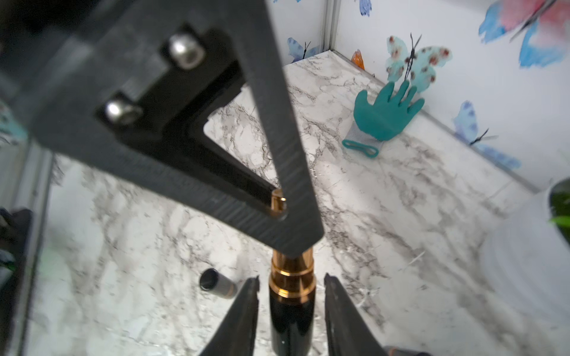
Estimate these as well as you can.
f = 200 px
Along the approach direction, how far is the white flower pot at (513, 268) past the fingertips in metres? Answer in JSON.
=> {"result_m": 0.086}
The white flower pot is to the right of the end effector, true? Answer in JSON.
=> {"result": true}
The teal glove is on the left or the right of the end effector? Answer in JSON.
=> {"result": "right"}
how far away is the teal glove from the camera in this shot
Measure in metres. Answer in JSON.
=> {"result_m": 0.402}
